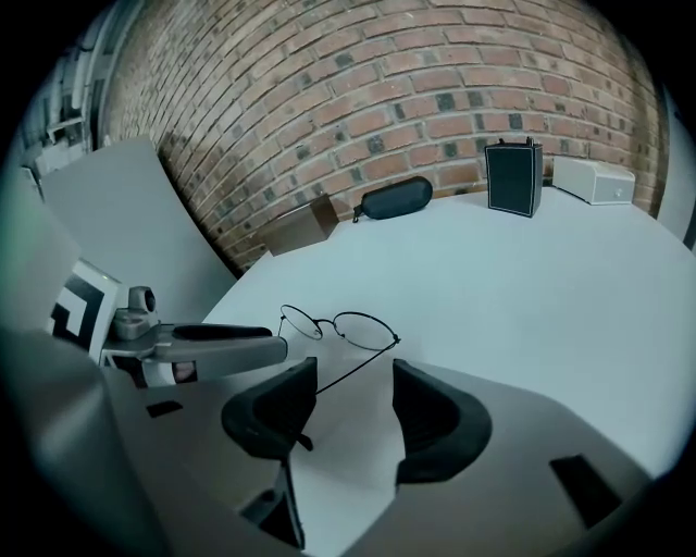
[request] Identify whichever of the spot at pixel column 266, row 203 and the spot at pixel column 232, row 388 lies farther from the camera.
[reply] the spot at pixel column 266, row 203
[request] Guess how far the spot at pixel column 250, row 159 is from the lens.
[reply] 395 mm
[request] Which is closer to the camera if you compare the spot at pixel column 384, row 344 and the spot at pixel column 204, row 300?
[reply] the spot at pixel column 384, row 344
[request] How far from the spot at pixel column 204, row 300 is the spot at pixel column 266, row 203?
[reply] 472 mm
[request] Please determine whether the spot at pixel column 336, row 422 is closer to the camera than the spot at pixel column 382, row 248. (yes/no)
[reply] yes
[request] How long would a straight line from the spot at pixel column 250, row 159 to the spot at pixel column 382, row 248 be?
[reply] 501 mm
